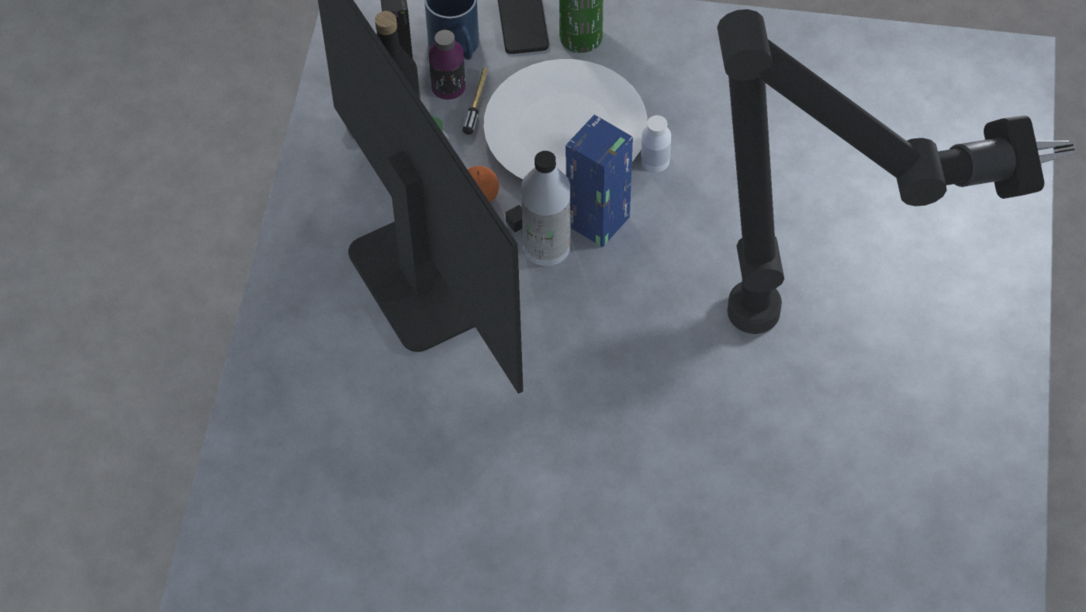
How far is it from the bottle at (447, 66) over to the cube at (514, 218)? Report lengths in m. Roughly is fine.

Approximately 0.3 metres

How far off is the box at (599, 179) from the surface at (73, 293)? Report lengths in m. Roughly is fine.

Approximately 1.5 metres

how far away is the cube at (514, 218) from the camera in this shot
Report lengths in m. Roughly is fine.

Approximately 3.1 metres

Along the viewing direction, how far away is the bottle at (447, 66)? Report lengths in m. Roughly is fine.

Approximately 3.2 metres

